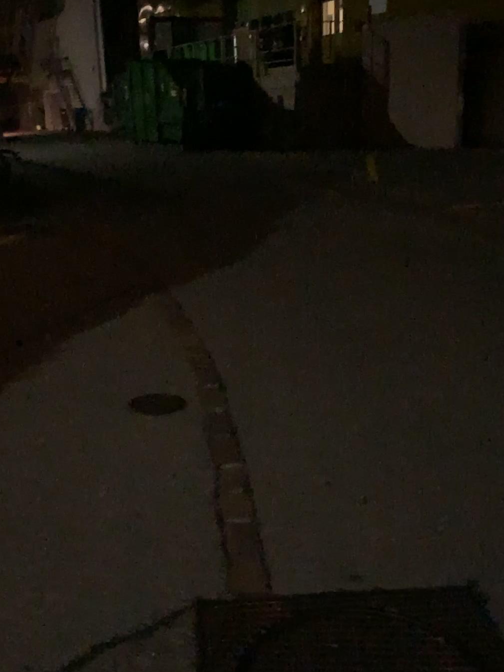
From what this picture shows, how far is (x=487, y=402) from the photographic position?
3762 mm

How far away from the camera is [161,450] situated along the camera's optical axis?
3.32 m

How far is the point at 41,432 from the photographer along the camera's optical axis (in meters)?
3.46

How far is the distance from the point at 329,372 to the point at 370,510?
1392 mm

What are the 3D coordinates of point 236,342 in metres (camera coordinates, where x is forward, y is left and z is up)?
(4.67, 0.09, -0.04)

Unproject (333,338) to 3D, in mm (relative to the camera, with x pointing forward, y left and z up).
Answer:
(4703, -479, -16)

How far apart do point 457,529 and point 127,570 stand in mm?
1102

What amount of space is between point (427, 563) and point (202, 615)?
0.74m

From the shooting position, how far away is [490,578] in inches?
97.0

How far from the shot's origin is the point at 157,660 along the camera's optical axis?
211cm

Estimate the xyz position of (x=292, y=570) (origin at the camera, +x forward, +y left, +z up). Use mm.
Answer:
(2514, -125, -731)

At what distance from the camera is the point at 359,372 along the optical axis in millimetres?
4160

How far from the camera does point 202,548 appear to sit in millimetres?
2629

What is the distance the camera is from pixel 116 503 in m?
2.88

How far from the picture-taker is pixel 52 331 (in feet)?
16.0
